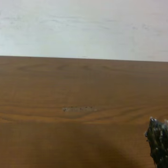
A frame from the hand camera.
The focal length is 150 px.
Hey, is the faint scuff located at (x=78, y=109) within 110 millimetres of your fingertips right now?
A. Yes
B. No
B. No
